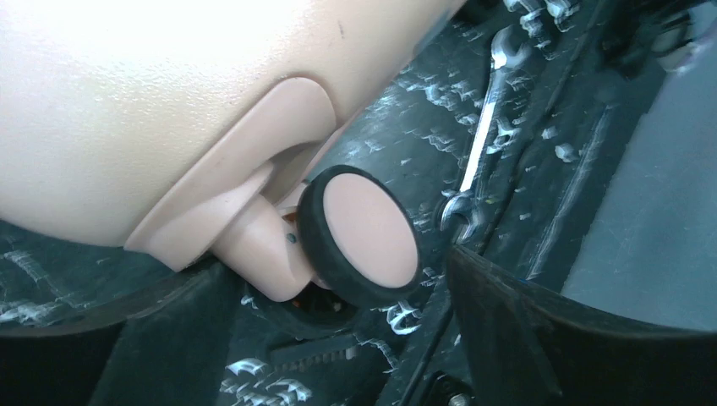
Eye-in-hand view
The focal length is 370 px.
the wrench near [506, 59] distance along gripper axis (centimeters): 28.1
measured fingertip distance to the wheel near [357, 234] (centimeters): 3.4
lateral correction for the wrench near [506, 59]: right
